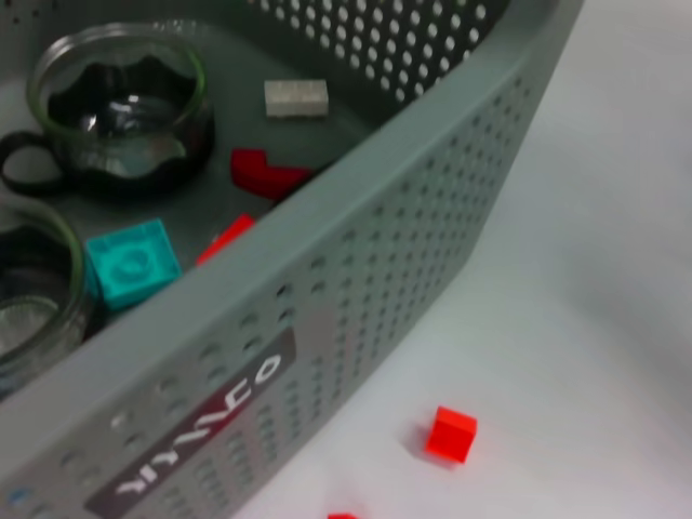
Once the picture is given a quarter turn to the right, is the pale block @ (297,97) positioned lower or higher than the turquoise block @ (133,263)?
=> lower
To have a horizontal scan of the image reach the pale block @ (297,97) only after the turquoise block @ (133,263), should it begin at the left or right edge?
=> left
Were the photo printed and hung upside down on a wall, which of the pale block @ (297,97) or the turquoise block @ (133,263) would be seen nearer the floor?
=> the pale block
